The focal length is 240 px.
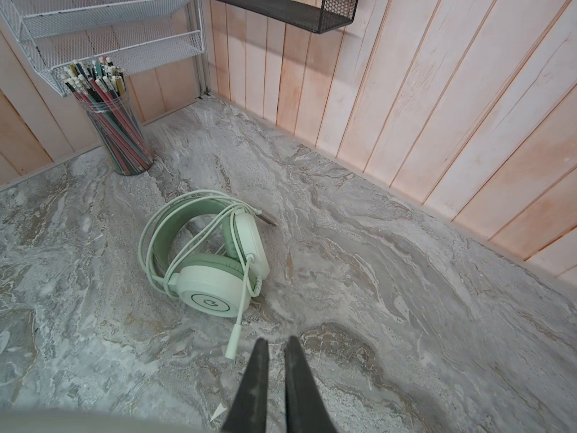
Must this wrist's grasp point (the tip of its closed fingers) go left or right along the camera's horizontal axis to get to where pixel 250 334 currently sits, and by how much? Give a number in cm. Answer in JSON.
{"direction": "left", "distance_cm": 4.8}

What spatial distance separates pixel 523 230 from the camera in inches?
18.74

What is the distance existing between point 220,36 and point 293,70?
0.825ft

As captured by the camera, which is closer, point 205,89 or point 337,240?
point 337,240

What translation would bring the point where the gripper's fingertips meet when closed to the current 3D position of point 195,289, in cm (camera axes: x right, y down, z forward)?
(-10.3, 3.1, 18.5)

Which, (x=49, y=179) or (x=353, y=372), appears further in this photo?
(x=49, y=179)

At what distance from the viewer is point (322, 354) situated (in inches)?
13.30

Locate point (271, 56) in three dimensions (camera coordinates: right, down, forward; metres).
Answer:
(-0.044, -0.371, 0.590)

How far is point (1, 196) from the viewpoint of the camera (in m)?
0.43

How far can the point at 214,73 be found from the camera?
735mm

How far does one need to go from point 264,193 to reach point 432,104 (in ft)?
1.15

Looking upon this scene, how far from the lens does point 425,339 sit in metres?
0.37

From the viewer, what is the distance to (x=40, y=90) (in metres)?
0.48

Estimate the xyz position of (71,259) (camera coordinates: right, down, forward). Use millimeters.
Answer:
(-351, 66, 375)

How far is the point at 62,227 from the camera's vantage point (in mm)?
406

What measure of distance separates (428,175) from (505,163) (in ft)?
0.39

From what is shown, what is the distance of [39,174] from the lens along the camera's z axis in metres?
0.47

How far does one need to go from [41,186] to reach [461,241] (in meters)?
0.83

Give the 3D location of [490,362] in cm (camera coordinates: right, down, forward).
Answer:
(28.3, 19.1, 36.1)

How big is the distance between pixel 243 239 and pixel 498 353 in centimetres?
39.7

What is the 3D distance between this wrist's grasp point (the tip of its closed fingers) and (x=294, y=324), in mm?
280

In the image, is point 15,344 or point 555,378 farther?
point 555,378

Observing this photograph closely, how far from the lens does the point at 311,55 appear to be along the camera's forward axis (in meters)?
0.53

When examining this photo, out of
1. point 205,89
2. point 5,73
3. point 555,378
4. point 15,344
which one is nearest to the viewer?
point 15,344

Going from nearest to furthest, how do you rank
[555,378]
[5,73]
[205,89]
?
[555,378]
[5,73]
[205,89]

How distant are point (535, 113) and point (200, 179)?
0.58 m

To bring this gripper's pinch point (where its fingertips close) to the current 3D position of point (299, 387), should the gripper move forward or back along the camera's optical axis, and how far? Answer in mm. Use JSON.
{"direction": "back", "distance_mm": 26}
